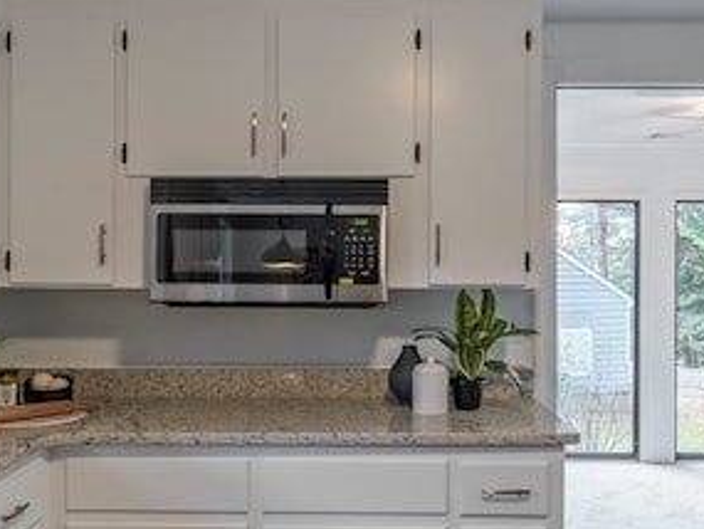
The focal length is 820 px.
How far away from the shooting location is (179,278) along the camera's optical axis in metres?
2.57

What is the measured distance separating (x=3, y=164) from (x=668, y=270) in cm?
470

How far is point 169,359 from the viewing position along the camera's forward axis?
9.66ft

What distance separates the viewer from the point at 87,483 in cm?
231

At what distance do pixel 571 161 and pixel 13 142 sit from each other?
165 inches

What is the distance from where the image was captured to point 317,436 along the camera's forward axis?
7.44ft

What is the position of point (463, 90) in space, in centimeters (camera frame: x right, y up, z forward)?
(36, 56, 259)

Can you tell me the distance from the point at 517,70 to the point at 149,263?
132 centimetres

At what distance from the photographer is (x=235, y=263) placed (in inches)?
101

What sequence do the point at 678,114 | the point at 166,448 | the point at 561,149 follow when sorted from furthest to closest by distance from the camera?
the point at 561,149, the point at 678,114, the point at 166,448

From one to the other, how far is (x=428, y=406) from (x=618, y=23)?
159 cm

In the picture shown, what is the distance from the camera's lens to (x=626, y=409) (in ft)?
19.7

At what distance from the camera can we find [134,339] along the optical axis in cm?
295

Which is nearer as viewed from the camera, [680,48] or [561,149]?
[680,48]

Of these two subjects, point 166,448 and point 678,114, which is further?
point 678,114

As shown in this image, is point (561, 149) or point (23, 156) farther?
point (561, 149)

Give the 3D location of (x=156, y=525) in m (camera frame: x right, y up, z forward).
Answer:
(-0.54, -0.72, 2.31)

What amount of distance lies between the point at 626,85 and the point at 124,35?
5.89ft

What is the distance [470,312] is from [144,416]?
1.07m

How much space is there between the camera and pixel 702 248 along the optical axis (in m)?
5.99

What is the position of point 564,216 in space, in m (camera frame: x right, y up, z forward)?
(1.58, 0.36, 6.03)

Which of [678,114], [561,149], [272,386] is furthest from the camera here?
[561,149]

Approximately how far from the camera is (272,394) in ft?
9.45
